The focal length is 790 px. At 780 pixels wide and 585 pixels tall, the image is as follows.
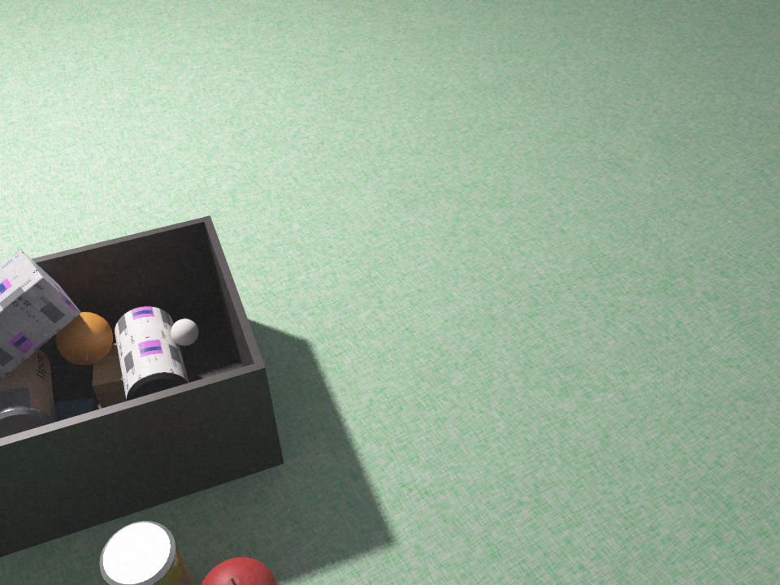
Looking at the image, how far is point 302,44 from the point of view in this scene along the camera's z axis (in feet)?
5.346

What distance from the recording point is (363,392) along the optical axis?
3.200 feet

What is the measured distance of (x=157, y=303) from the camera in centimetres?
100.5

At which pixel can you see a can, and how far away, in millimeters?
(148, 353), 842 millimeters

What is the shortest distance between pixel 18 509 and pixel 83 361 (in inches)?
7.06

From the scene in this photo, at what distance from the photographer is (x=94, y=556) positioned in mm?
824

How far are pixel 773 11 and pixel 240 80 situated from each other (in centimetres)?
115.4

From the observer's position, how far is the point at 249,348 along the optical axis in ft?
2.634

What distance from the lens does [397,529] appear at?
33.14 inches

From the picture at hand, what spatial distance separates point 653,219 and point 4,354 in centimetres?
91.1

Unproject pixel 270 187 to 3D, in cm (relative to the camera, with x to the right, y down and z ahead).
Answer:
(-19.3, -17.1, 127.9)

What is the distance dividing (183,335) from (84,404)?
0.159 meters

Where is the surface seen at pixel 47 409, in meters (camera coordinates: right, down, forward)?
(-0.369, 0.127, 0.849)

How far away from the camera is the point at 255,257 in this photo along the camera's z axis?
115.6 centimetres

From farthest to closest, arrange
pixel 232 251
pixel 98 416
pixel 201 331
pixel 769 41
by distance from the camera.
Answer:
pixel 769 41 > pixel 232 251 > pixel 201 331 > pixel 98 416

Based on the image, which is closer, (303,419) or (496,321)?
(303,419)

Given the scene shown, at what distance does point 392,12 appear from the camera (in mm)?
1729

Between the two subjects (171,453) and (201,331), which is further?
(201,331)
